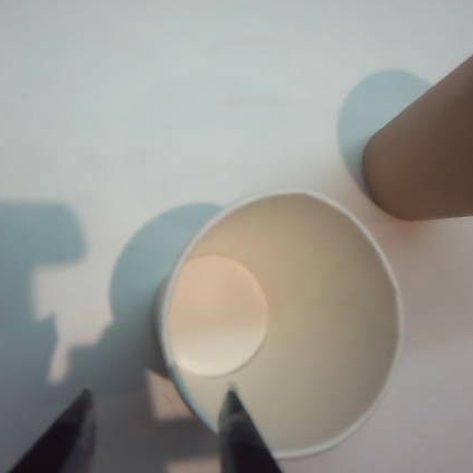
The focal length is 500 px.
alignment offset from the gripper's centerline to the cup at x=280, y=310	right 4.0 centimetres and down 6.7 centimetres
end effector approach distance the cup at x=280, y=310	10.8 centimetres
